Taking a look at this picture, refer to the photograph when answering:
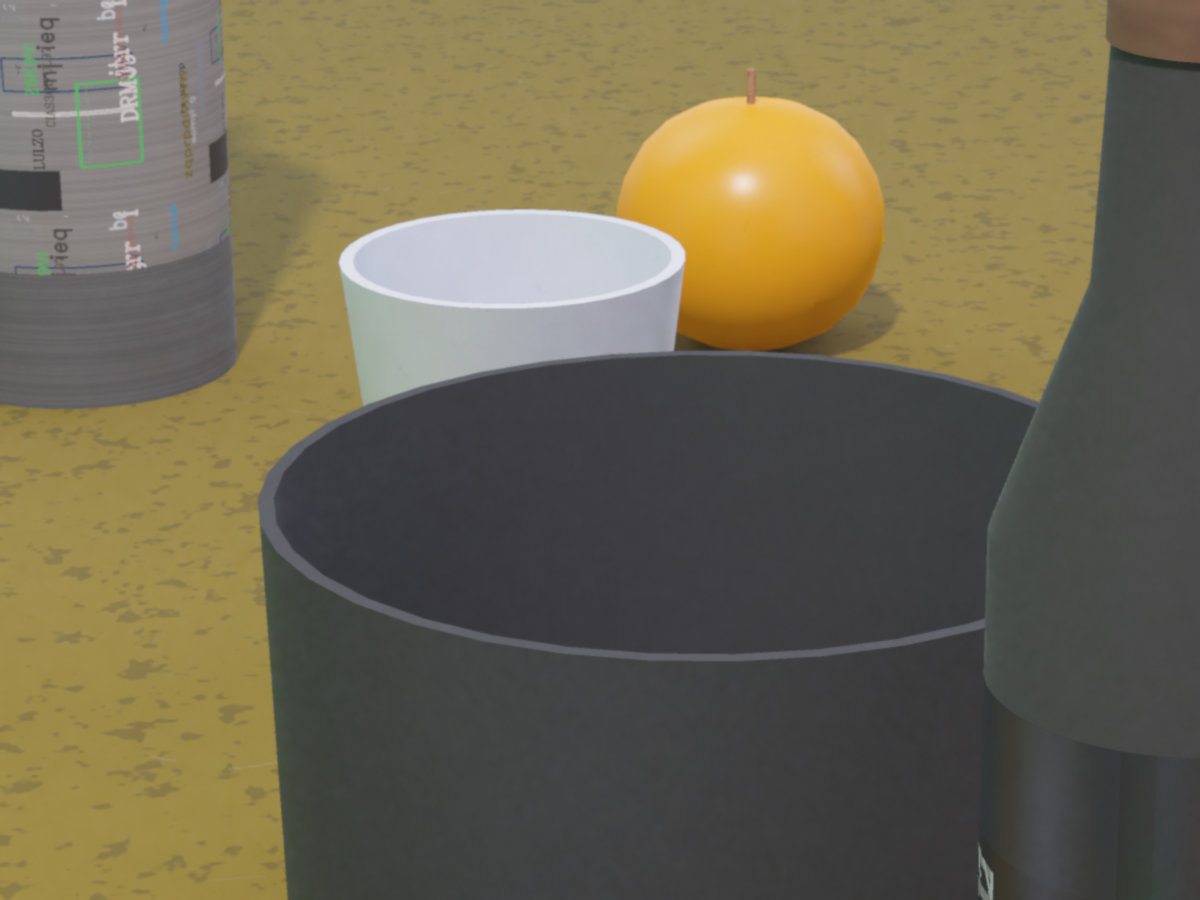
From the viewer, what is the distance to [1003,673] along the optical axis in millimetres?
540

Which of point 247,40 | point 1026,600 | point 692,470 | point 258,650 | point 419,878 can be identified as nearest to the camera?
point 1026,600

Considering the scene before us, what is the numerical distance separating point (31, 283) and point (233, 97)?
36.9 cm

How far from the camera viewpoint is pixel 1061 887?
0.538 metres

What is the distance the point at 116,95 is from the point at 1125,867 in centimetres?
54.5

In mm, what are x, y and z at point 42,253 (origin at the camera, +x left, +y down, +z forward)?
(157, -55, 1018)

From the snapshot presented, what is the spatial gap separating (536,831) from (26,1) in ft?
1.433

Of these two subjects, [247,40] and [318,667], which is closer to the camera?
[318,667]

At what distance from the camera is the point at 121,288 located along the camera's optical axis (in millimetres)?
1025

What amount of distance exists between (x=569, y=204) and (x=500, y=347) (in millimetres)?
437

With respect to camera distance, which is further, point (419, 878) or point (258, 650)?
point (258, 650)

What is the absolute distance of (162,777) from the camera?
795mm

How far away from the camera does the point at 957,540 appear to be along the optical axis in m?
0.757

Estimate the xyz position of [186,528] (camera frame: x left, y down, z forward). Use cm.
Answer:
(10.8, 2.0, 94.1)

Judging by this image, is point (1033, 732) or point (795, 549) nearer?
point (1033, 732)

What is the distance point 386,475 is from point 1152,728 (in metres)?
0.255

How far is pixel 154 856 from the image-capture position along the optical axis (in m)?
0.758

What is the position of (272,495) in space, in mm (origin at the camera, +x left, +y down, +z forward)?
(62, 9, 688)

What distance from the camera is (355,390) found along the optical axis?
1.046 metres

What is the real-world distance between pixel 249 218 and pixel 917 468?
19.79 inches

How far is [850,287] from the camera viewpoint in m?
1.055

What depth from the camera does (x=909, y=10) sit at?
150.8cm

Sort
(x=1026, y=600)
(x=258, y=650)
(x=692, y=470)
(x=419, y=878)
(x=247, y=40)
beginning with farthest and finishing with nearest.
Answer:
1. (x=247, y=40)
2. (x=258, y=650)
3. (x=692, y=470)
4. (x=419, y=878)
5. (x=1026, y=600)
